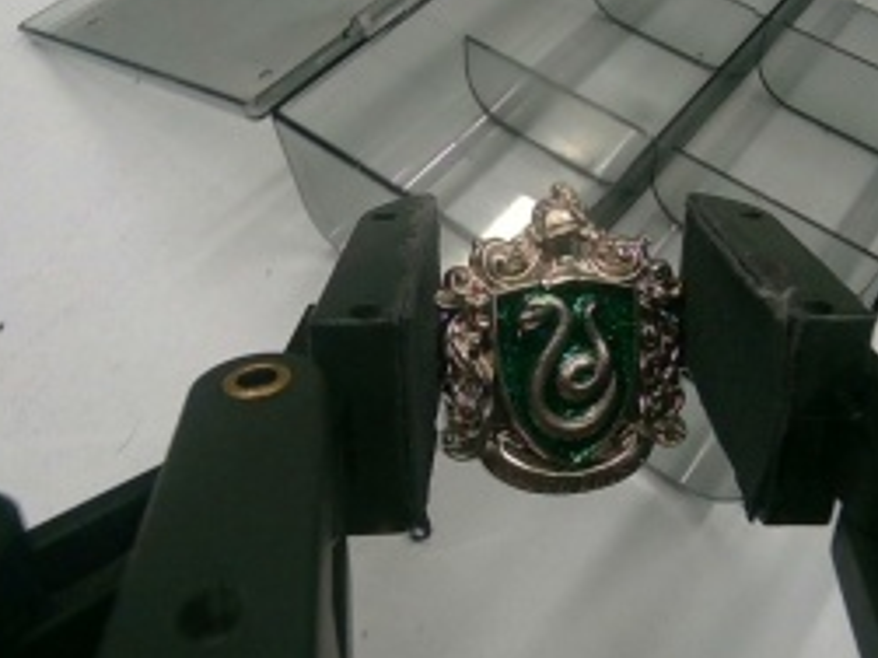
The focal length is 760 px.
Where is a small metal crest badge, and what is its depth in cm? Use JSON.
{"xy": [561, 299], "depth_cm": 9.1}
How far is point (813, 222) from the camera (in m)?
0.202
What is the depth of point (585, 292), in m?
0.091
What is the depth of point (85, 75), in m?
0.225
